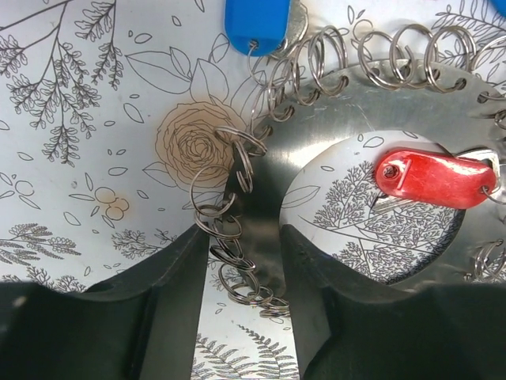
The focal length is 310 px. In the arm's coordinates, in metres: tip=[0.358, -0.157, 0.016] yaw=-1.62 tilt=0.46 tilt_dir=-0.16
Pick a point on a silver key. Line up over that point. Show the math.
Silver key: at (385, 203)
Spot straight below the gripper: (243, 230)
Offset right in the image ≈ 0.066 m
Offset up in the image ≈ 0.014 m
Image right, in the arm's axes = (cos(yaw), sin(yaw)) = (cos(-1.62), sin(-1.62)) = (-0.049, -0.999)
Image up, in the arm's axes = (-sin(yaw), cos(yaw)) = (0.999, -0.049)
Move = offset right × image right + offset up × image up = 0.066 × (-0.049, -0.999) + 0.014 × (0.999, -0.049) = (0.011, -0.067) m
New position = tip + move = (0.358, -0.157) + (0.011, -0.067) = (0.369, -0.224) m
Length of the move = √(0.011² + (-0.067)²) = 0.068 m
Lined up to begin with (within 0.02 m)? 0.068 ≥ 0.02, so no
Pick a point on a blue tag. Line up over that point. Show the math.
Blue tag: at (254, 21)
Spot straight below the gripper: (243, 230)
Offset right in the image ≈ 0.003 m
Offset up in the image ≈ 0.088 m
Image right, in the arm's axes = (cos(yaw), sin(yaw)) = (cos(-1.62), sin(-1.62)) = (-0.049, -0.999)
Image up, in the arm's axes = (-sin(yaw), cos(yaw)) = (0.999, -0.049)
Move = offset right × image right + offset up × image up = 0.003 × (-0.049, -0.999) + 0.088 × (0.999, -0.049) = (0.088, -0.007) m
New position = tip + move = (0.358, -0.157) + (0.088, -0.007) = (0.446, -0.164) m
Length of the move = √(0.088² + (-0.007)²) = 0.088 m
Lined up to begin with (within 0.02 m)? 0.088 ≥ 0.02, so no
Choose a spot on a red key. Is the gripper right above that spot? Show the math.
Red key: at (436, 178)
Spot straight below the gripper: (243, 230)
Offset right in the image ≈ 0.083 m
Offset up in the image ≈ 0.029 m
Image right, in the arm's axes = (cos(yaw), sin(yaw)) = (cos(-1.62), sin(-1.62)) = (-0.049, -0.999)
Image up, in the arm's axes = (-sin(yaw), cos(yaw)) = (0.999, -0.049)
Move = offset right × image right + offset up × image up = 0.083 × (-0.049, -0.999) + 0.029 × (0.999, -0.049) = (0.025, -0.084) m
New position = tip + move = (0.358, -0.157) + (0.025, -0.084) = (0.383, -0.241) m
Length of the move = √(0.025² + (-0.084)²) = 0.088 m
Lined up (within 0.02 m)? 0.088 ≥ 0.02, so no
